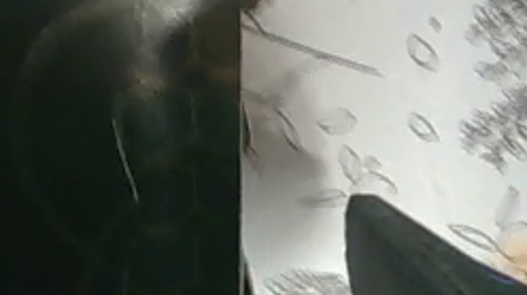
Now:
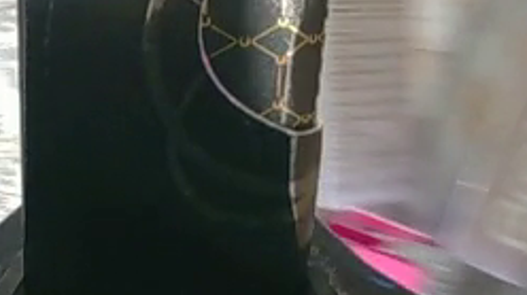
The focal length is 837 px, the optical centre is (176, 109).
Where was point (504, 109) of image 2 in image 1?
out of view
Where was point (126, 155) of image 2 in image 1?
moved
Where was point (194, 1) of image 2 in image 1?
moved
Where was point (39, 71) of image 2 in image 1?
moved
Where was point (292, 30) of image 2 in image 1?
moved
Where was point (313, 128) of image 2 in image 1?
moved
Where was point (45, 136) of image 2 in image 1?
moved
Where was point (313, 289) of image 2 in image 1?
on the gripper
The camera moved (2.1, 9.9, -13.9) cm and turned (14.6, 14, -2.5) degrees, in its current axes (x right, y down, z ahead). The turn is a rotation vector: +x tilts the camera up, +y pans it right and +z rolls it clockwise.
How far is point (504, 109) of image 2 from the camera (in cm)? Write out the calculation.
Match in image 1: out of view, so can't triangulate
Estimated depth ≈ 32.9 cm
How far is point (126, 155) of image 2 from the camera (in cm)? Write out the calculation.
Match in image 1: it moved, so can't triangulate
Estimated depth ≈ 10.2 cm
